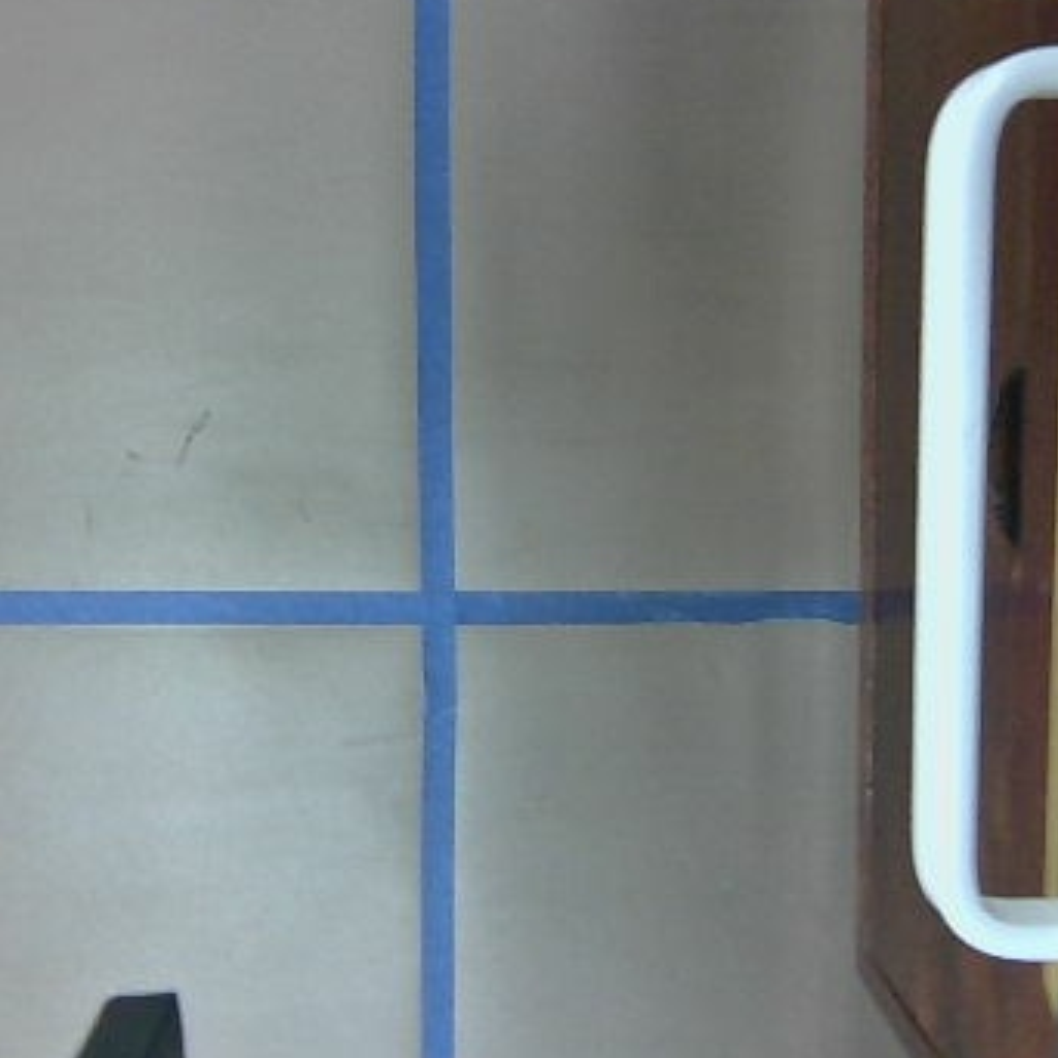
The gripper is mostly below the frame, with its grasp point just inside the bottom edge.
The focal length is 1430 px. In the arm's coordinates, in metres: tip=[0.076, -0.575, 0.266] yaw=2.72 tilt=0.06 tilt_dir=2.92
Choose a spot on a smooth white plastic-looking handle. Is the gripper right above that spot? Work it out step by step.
Smooth white plastic-looking handle: at (1010, 929)
Where the gripper would land: (499, 608)
Gap right in the image ≈ 0.086 m
Gap up in the image ≈ -0.033 m
Image right, in the arm's axes = (cos(yaw), sin(yaw)) = (cos(2.72), sin(2.72)) = (-0.912, 0.409)
Image up, in the arm's axes = (-sin(yaw), cos(yaw)) = (-0.409, -0.912)
Move = gap right × image right + gap up × image up = 0.086 × (-0.912, 0.409) + (-0.033) × (-0.409, -0.912) = (-0.065, 0.065) m
Target = tip + move = (0.076, -0.575) + (-0.065, 0.065) = (0.011, -0.510) m
Distance to move = √((-0.065)² + 0.065²) = 0.092 m
Lined up (within 0.02 m)? 0.092 ≥ 0.02, so no
